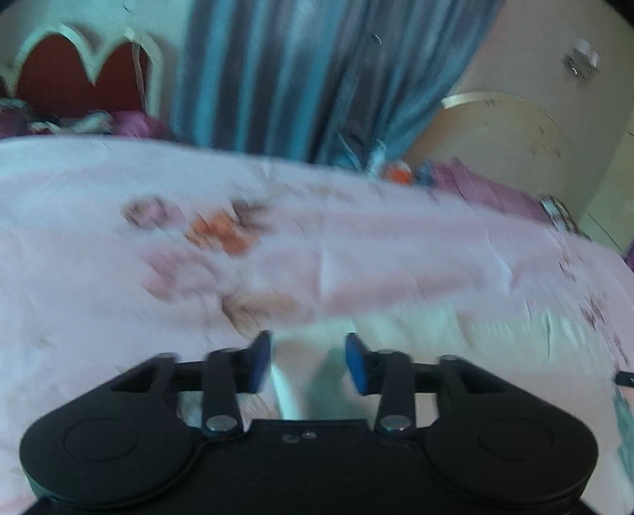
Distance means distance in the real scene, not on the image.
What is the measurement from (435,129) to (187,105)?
1218mm

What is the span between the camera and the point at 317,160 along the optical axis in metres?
1.341

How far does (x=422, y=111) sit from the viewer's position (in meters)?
1.188

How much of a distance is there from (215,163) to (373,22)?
1.186 m

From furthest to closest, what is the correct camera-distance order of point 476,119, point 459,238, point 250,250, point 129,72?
point 476,119 → point 129,72 → point 459,238 → point 250,250

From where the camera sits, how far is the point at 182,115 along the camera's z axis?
1.132 metres

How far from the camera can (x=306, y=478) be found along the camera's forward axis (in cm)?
4.5

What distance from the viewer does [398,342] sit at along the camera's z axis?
0.602 feet

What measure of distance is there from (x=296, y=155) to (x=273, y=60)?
471mm

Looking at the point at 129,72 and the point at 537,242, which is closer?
the point at 537,242

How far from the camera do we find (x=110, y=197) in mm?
205

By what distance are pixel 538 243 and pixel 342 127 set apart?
107.2cm

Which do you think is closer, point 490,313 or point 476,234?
point 490,313

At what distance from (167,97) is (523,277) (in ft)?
4.772

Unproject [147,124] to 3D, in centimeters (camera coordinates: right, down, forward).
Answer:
(-73.5, -65.3, 106.5)

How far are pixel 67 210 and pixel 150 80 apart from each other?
1272 mm

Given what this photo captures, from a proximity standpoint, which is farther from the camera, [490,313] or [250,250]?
[490,313]

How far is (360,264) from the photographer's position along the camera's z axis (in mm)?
229

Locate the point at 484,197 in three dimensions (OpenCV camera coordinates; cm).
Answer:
(90.4, -37.2, 131.2)

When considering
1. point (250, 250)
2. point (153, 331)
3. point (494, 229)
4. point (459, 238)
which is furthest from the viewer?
point (494, 229)

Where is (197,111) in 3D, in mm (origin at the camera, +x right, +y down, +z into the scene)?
(-507, -711, 1119)

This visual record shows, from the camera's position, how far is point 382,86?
1.149 m

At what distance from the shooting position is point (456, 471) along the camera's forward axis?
4.2 cm
